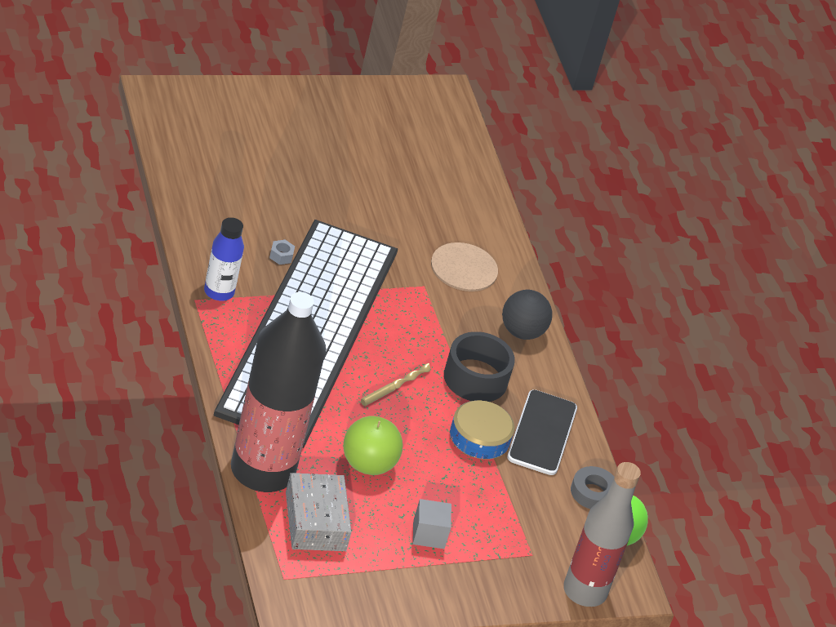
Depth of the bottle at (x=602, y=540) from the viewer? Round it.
approx. 3.4 m
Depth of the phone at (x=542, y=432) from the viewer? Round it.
approx. 3.7 m
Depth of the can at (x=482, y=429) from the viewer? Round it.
approx. 3.7 m
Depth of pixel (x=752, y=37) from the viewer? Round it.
approx. 5.9 m
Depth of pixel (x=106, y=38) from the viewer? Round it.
approx. 5.4 m
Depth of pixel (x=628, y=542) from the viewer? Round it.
approx. 3.6 m
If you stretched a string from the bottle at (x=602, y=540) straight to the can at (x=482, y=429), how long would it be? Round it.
approx. 0.3 m
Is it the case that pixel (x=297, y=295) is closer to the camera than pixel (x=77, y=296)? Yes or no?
yes
